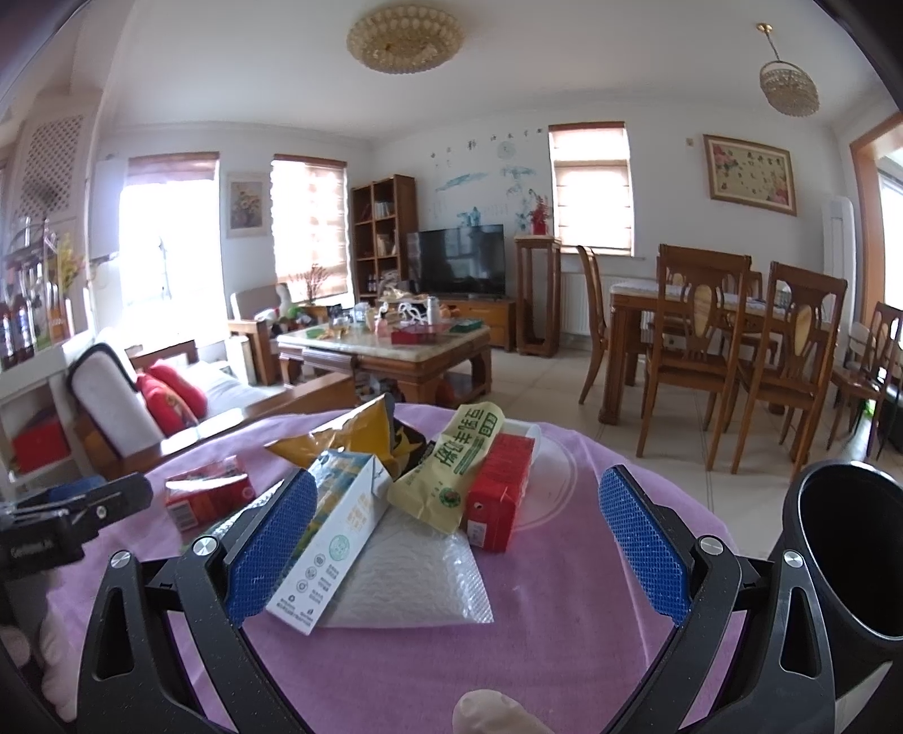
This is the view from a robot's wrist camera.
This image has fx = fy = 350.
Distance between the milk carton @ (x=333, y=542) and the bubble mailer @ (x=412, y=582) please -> 5.4 cm
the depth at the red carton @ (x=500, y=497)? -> 21.6 cm
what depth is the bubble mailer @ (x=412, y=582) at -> 18.8 cm
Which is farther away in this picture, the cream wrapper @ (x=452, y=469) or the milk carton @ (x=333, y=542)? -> the cream wrapper
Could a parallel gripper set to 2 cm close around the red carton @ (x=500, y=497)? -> no
